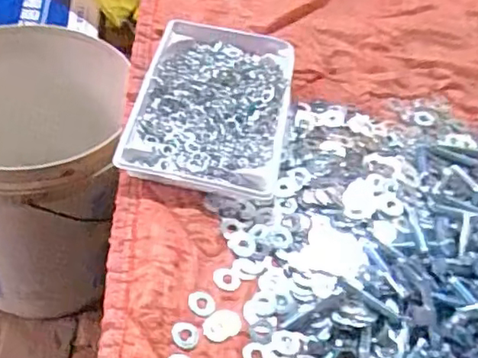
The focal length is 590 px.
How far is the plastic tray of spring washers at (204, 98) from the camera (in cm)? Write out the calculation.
Edges: (224, 27), (191, 189)
Actual size ≈ 17.4 cm
Size in pixels = sqrt((224 - 191)^2 + (189 - 27)^2) = 165 px
Distance = focal length * actual size / size in pixels = 590 * 17.4 / 165 = 62.2 cm
